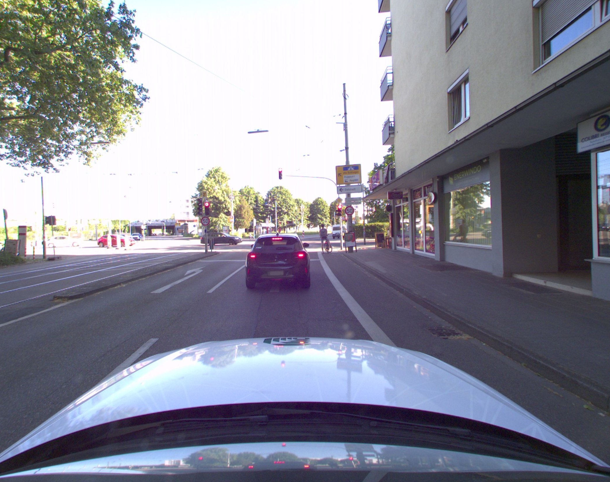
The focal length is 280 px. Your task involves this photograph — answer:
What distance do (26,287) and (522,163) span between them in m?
13.8

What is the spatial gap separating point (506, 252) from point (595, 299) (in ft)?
7.89

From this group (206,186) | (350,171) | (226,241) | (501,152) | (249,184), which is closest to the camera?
(501,152)

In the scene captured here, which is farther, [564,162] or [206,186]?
[206,186]

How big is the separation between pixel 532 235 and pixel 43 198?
25.8 meters

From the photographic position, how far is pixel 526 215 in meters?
7.46

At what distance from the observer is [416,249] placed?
45.6ft

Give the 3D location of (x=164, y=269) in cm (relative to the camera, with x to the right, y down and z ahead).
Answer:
(-545, 108, 1046)

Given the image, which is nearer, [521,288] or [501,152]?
[521,288]

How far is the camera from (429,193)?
1131 cm

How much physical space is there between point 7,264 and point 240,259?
12.8 meters

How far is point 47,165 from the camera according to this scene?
1983 cm

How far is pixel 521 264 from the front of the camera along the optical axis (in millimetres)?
7501

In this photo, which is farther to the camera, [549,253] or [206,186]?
[206,186]

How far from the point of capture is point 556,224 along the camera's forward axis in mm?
7648

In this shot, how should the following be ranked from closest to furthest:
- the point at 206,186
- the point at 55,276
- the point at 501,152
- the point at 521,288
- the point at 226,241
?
1. the point at 521,288
2. the point at 501,152
3. the point at 55,276
4. the point at 226,241
5. the point at 206,186

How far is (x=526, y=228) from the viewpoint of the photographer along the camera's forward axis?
294 inches

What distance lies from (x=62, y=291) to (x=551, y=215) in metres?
12.4

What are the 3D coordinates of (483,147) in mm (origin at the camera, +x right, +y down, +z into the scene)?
(4260, -2246, 7105)

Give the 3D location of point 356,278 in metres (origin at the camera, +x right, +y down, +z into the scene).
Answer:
(1.52, 1.12, 8.78)

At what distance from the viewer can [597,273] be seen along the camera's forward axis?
5.31 meters

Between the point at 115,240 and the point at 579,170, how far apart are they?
3790 centimetres

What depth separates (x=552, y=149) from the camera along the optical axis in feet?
24.1
